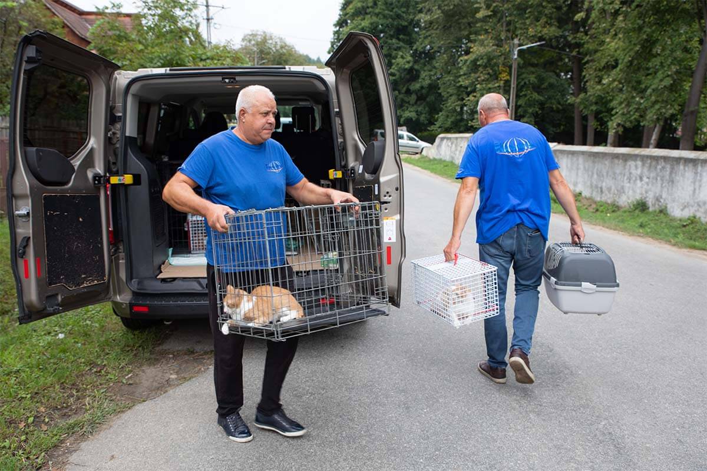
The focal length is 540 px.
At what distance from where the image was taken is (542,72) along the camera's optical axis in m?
30.0

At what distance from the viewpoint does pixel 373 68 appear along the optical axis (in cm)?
389

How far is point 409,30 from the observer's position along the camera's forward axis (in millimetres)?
42688

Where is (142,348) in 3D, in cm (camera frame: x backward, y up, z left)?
(-446, -94, 175)

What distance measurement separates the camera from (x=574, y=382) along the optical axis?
146 inches

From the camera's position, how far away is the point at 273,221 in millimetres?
2697

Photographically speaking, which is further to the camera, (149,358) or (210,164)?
(149,358)

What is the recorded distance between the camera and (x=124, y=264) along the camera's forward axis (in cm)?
408

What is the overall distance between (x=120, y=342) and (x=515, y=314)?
3.25 metres

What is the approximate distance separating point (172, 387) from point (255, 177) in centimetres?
181

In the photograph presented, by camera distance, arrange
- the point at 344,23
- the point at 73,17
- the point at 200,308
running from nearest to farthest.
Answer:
the point at 200,308
the point at 73,17
the point at 344,23

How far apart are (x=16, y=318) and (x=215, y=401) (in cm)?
341

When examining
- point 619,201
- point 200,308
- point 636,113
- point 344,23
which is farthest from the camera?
point 344,23

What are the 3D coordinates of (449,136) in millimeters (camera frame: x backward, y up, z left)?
(-23016, 4232, -4106)

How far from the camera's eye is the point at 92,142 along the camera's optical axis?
12.6ft

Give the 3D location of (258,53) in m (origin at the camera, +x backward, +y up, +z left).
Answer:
(-50.72, 17.18, 8.99)

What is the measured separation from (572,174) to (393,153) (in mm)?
10926

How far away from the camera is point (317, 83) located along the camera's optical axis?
446 cm

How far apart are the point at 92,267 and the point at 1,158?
21.5 feet

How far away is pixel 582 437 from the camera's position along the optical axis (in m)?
3.03

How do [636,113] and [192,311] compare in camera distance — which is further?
[636,113]

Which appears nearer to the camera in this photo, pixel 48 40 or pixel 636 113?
pixel 48 40

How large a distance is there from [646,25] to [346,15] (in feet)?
114
